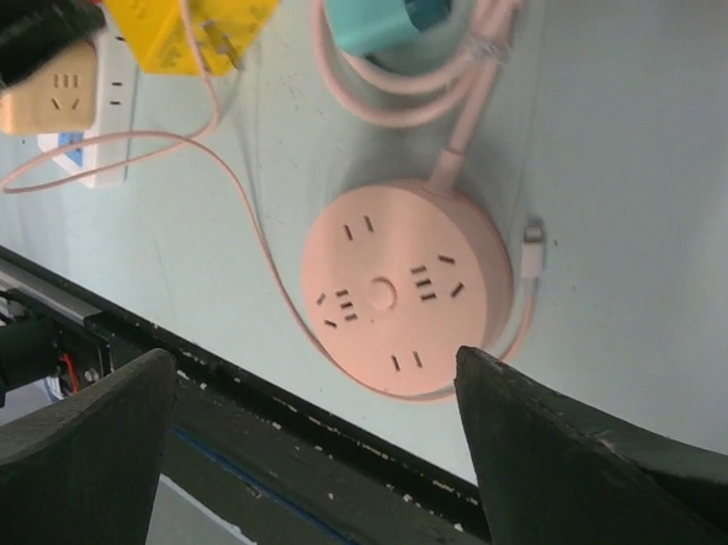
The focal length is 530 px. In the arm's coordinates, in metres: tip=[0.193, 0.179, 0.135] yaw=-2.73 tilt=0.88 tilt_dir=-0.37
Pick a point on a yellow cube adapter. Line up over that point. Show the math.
Yellow cube adapter: at (160, 36)
Going straight down, the gripper lands at: (465, 285)
Offset right in the picture ≈ -0.147 m
Offset up in the picture ≈ 0.105 m
Picture right, in the arm's axes = (cos(yaw), sin(yaw)) = (cos(-2.73), sin(-2.73)) = (-0.916, -0.400)
Picture up, in the arm's axes = (-sin(yaw), cos(yaw)) = (0.400, -0.916)
Move = offset right × picture right + offset up × picture up = -0.147 × (-0.916, -0.400) + 0.105 × (0.400, -0.916) = (0.177, -0.037) m
Goal = tip + move = (0.193, 0.179) + (0.177, -0.037) = (0.370, 0.142) m
Distance to move = √(0.177² + (-0.037)²) = 0.181 m
Lined up already (within 0.02 m)? 0.181 ≥ 0.02, so no
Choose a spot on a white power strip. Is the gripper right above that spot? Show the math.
White power strip: at (117, 64)
Going straight down, the gripper lands at: (465, 285)
Offset right in the picture ≈ -0.251 m
Offset up in the picture ≈ 0.103 m
Picture right, in the arm's axes = (cos(yaw), sin(yaw)) = (cos(-2.73), sin(-2.73)) = (-0.916, -0.400)
Picture up, in the arm's axes = (-sin(yaw), cos(yaw)) = (0.400, -0.916)
Move = offset right × picture right + offset up × picture up = -0.251 × (-0.916, -0.400) + 0.103 × (0.400, -0.916) = (0.271, 0.006) m
Goal = tip + move = (0.193, 0.179) + (0.271, 0.006) = (0.464, 0.185) m
Distance to move = √(0.271² + 0.006²) = 0.271 m
Lined up (within 0.02 m)? 0.271 ≥ 0.02, so no
